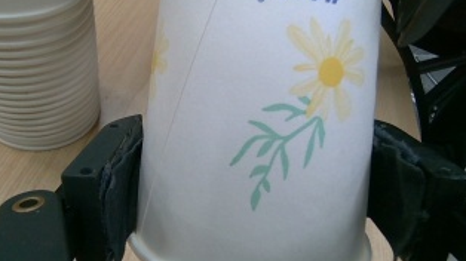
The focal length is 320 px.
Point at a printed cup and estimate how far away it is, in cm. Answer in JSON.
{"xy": [250, 233], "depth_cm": 7.0}
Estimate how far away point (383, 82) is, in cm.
31.6
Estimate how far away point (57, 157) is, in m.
0.197
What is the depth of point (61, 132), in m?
0.192
